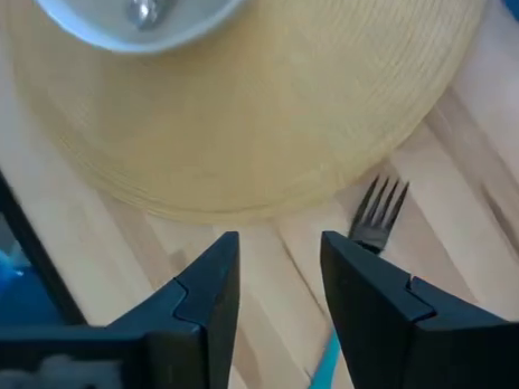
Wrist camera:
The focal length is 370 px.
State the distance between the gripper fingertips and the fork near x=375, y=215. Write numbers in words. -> Sixteen centimetres.
